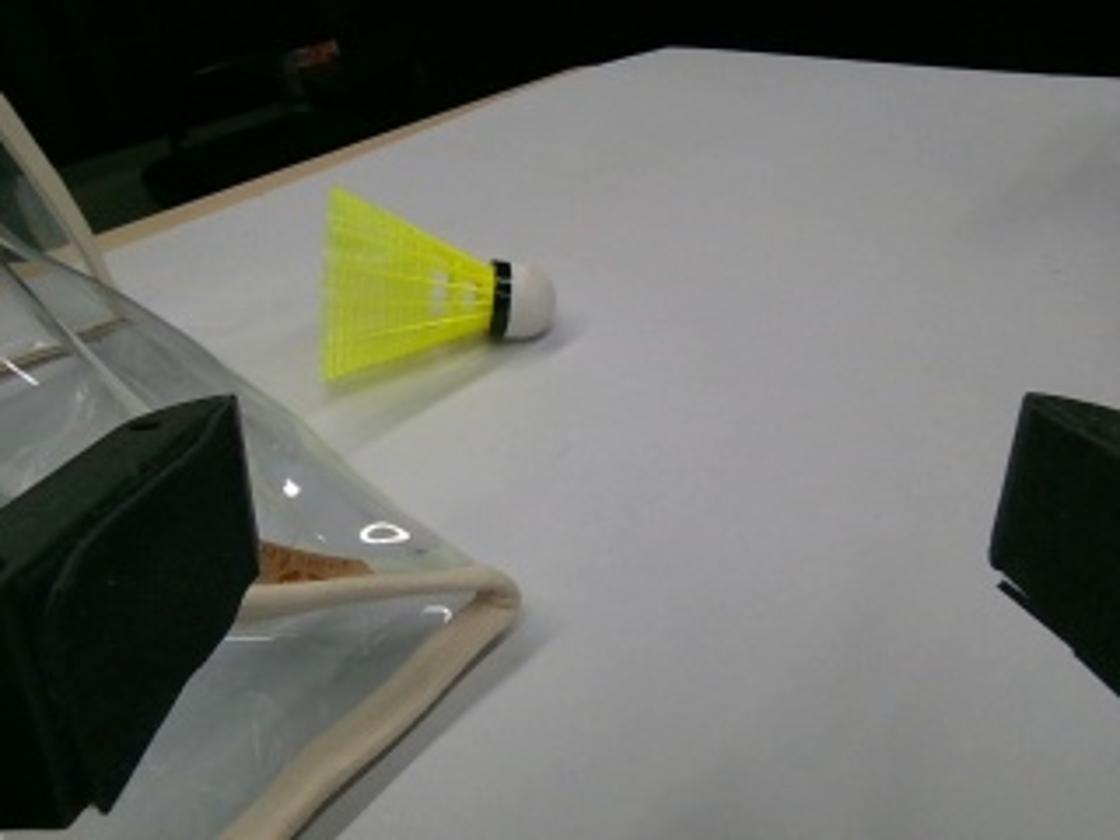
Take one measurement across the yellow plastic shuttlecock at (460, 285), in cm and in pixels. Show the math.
True size ~ 7.7 cm
Edges: (323, 285), (551, 285)
Size in pixels = 551 - 323 = 228 px
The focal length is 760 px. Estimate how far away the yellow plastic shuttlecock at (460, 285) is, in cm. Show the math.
Depth = focal length * true size / size in pixels = 760 * 7.7 / 228 = 25.7 cm
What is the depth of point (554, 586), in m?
0.181
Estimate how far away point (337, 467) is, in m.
0.223
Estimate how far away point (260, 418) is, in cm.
24.8
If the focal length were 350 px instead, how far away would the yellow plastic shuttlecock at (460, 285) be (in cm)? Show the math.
Depth = focal length * true size / size in pixels = 350 * 7.7 / 228 = 11.8 cm
